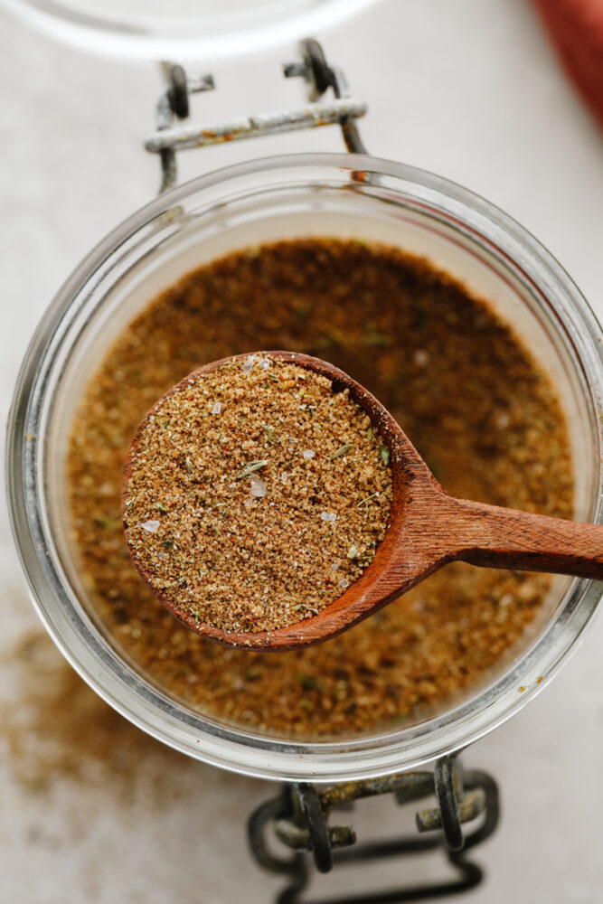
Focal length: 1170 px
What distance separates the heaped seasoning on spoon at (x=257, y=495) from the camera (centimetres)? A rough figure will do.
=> Approximately 16 cm.
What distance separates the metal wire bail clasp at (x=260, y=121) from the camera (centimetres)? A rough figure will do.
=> Approximately 17 cm.
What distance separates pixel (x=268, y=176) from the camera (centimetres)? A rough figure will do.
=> Approximately 17 cm.
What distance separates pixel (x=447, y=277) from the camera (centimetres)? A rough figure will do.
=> Approximately 18 cm.
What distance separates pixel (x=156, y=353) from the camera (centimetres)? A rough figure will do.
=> Approximately 18 cm.
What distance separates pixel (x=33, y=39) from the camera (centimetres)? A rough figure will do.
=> Approximately 20 cm.
